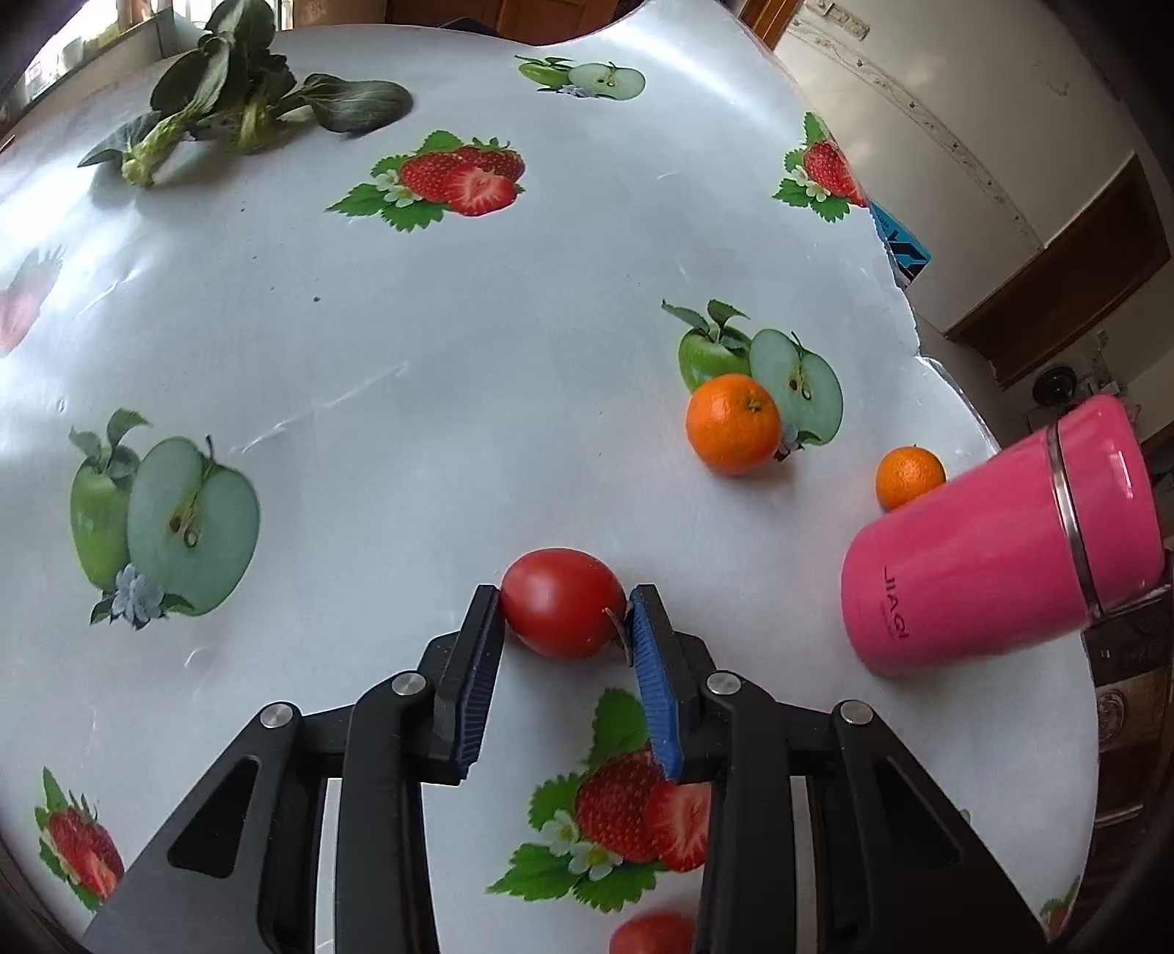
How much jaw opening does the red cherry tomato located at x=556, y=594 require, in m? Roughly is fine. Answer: About 0.03 m, judging by the image.
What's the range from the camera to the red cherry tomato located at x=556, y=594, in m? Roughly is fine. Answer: It's about 0.11 m away.
